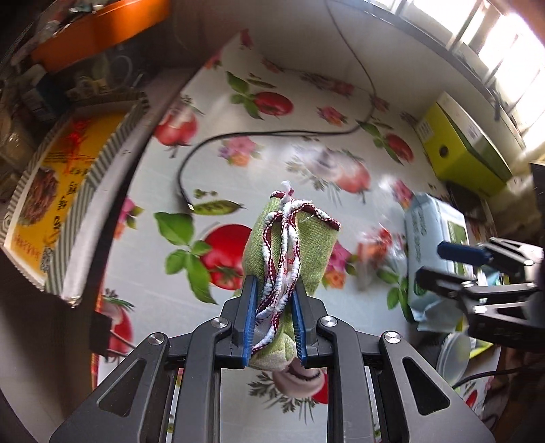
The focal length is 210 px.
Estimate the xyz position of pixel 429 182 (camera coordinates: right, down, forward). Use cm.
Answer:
(29.4, -8.6, 30.1)

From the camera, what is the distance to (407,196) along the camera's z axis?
273mm

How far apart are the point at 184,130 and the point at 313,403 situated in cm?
35.1

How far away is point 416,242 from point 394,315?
0.094 metres

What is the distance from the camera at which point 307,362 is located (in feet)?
0.218

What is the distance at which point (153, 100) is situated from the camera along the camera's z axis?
11.19 inches

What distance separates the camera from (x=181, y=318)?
174mm

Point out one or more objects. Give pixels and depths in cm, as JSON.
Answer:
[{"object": "fruit-print tablecloth", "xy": [238, 163], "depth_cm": 24.3}]

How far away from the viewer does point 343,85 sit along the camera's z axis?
35.6 centimetres

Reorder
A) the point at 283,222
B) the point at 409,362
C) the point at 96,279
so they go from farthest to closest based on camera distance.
the point at 96,279, the point at 283,222, the point at 409,362

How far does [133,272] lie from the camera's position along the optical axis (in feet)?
0.588

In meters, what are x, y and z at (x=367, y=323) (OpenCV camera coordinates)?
(0.107, 0.105, 0.196)

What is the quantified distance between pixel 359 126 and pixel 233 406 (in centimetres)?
43.6

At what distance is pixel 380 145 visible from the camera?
1.006 feet

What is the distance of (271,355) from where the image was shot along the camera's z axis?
0.102 m

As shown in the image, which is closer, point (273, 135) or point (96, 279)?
point (96, 279)

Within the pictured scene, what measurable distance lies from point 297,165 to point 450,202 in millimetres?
322

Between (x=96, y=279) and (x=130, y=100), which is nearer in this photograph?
(x=96, y=279)
